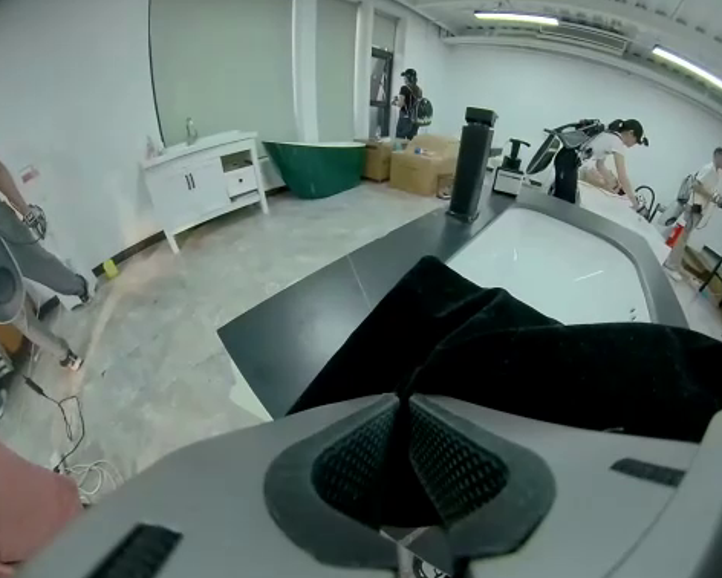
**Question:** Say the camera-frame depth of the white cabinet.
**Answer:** 170cm

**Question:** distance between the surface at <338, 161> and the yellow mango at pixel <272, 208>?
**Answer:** yellow mango not visible

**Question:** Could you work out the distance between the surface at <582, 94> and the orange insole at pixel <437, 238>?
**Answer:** no orange insole in this image

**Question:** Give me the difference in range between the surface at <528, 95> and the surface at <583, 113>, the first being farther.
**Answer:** 51cm

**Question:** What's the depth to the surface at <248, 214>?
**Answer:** 228cm

